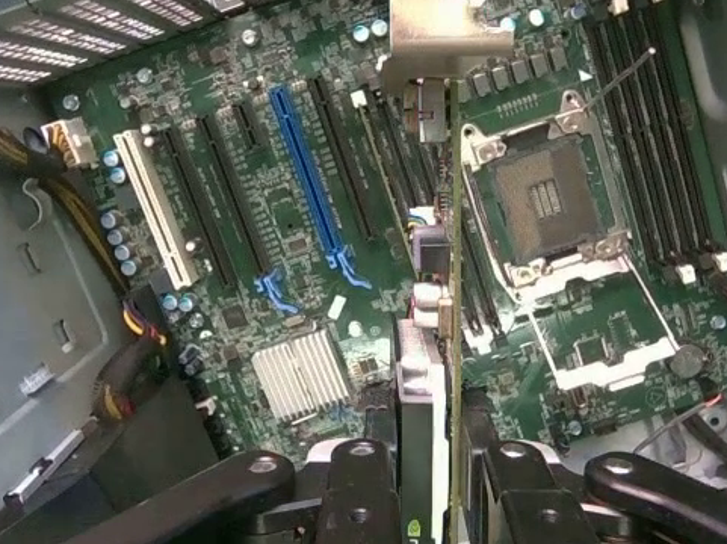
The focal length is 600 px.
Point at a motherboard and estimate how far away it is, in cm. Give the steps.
Location: (266, 186)
Opposite edges: (159, 301), (692, 97)
Apparent span = sqrt((692 - 159)^2 + (301 - 97)^2) = 571 px
Actual span ≈ 30.5 cm
Distance = focal length * actual span / apparent span = 600 * 30.5 / 571 = 32.0 cm
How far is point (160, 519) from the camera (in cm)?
8.6
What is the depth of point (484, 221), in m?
0.321
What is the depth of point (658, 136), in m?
0.313
